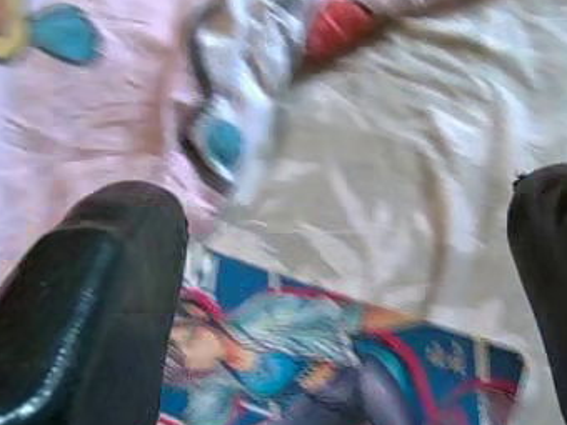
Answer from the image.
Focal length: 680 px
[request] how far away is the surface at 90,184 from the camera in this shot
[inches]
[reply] approx. 15.4 in
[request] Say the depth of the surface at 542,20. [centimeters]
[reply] approx. 53.1 cm
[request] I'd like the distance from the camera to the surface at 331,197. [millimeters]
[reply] approx. 429 mm
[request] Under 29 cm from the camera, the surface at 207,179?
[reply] nope
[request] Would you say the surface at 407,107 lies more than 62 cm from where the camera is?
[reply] nope
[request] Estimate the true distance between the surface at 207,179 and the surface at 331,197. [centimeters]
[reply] approx. 7.8 cm
